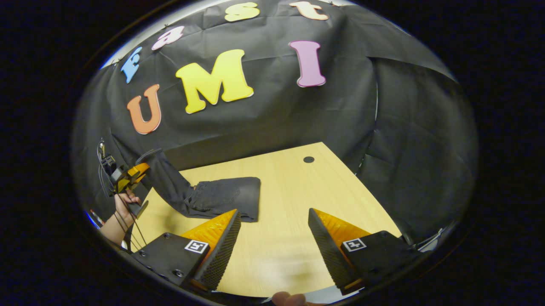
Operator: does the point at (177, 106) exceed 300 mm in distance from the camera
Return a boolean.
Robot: true
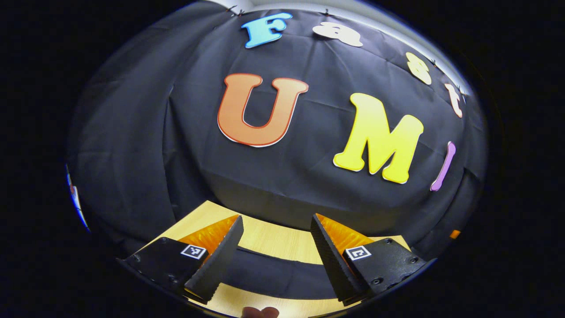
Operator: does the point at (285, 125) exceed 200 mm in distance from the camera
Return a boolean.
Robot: true
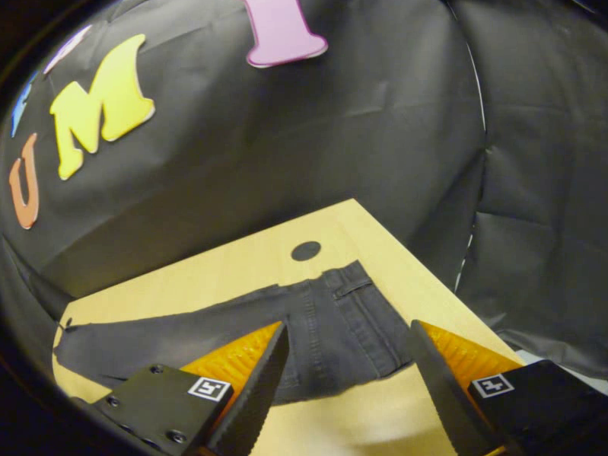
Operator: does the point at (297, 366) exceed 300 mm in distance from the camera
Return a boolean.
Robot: false
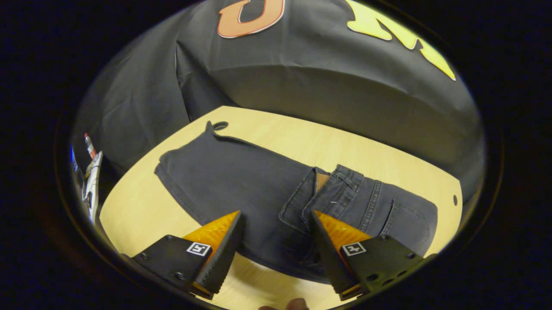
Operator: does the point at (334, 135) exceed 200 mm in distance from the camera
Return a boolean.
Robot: true
